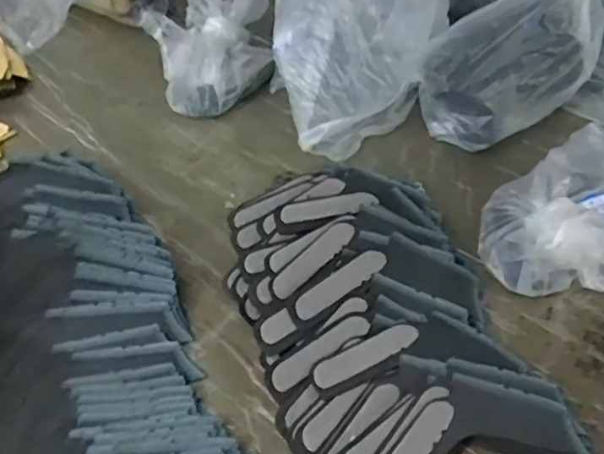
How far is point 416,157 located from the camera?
2.011 ft

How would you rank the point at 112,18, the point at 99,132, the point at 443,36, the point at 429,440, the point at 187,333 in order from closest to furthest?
1. the point at 429,440
2. the point at 187,333
3. the point at 443,36
4. the point at 99,132
5. the point at 112,18

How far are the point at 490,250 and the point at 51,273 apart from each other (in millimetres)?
354

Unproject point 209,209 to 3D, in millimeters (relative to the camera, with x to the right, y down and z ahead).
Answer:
(-87, -17, 582)

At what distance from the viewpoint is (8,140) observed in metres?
0.637

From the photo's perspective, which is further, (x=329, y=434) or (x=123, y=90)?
(x=123, y=90)

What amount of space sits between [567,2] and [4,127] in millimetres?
581

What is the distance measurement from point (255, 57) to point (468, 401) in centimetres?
43.8

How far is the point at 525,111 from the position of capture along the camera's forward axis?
61.5cm

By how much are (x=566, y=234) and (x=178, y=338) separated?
308mm

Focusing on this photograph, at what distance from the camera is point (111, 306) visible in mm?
472

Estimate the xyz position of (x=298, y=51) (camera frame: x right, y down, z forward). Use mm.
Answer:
(-3, -181, 637)

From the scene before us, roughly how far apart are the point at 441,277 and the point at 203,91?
337 mm

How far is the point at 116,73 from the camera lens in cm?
71.9

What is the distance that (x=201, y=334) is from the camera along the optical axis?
476mm

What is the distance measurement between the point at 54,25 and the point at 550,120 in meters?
0.570

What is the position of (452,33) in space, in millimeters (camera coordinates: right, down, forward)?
(142, -183, 579)

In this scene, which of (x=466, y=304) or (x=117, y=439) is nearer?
(x=117, y=439)

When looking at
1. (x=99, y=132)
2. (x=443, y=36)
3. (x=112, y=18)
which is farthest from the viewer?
(x=112, y=18)

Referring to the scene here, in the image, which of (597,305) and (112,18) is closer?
(597,305)

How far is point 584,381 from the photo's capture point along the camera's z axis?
17.23 inches

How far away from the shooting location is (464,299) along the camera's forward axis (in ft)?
1.555

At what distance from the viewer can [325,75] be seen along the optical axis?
0.630 meters
